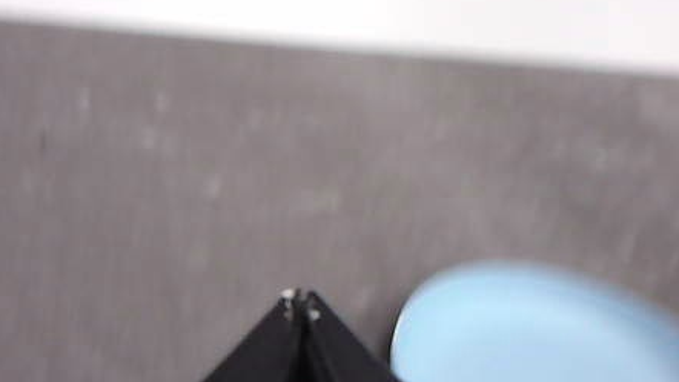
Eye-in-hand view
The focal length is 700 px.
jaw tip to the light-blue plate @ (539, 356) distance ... 28.5 centimeters.
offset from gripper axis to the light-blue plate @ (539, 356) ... 12.9 centimeters to the right, 15.2 centimeters down.
